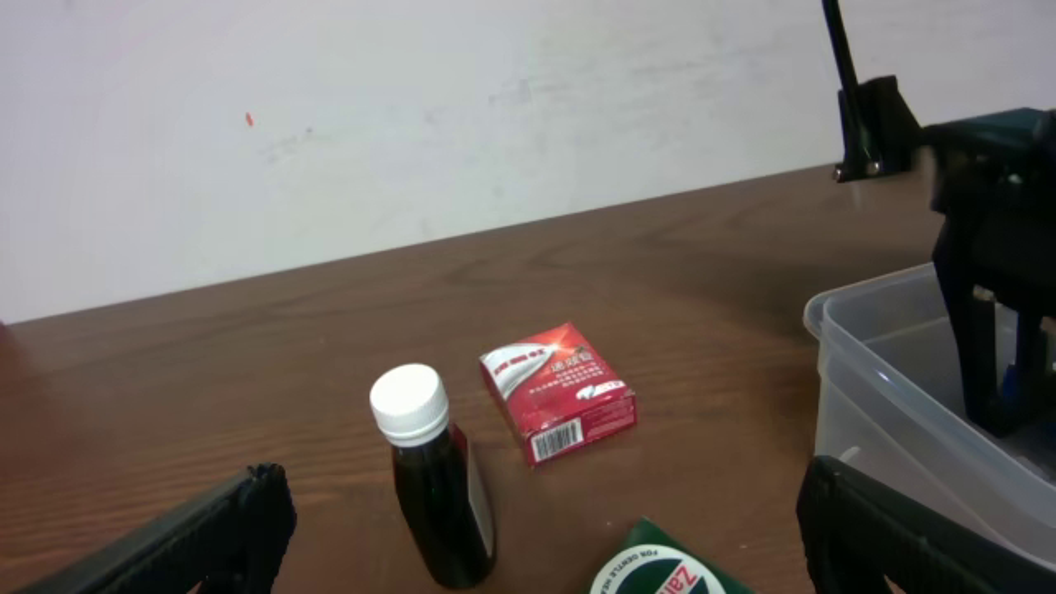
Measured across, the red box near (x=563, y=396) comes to 6.7 cm.
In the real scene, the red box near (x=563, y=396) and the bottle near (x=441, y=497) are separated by 10.6 cm, point to point.
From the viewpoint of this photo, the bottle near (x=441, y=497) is 23.1 cm away.
